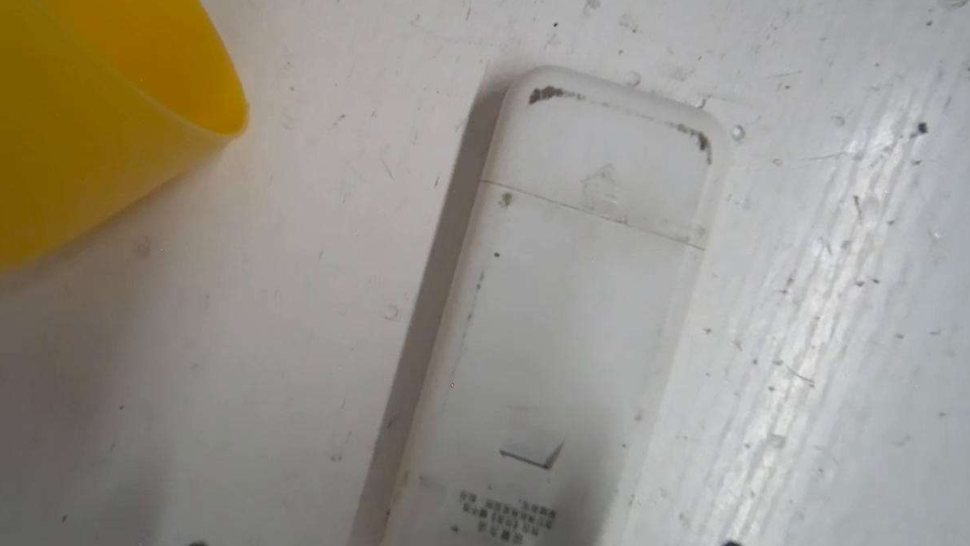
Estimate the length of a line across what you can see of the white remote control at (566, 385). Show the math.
True span ≈ 5.3 cm
Endpoints: (434, 347), (657, 411)
Span in pixels = √((657 - 434)² + (411 - 347)²) = 232 px
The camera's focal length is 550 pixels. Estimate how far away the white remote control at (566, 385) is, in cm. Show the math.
Distance from the camera = focal length × true span / span in pixels = 550 × 5.3 / 232 = 12.6 cm
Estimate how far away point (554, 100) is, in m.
0.124
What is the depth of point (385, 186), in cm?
14.3
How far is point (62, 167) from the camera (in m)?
0.095
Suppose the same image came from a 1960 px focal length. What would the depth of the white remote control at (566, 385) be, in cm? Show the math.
Distance from the camera = focal length × true span / span in pixels = 1960 × 5.3 / 232 = 44.8 cm
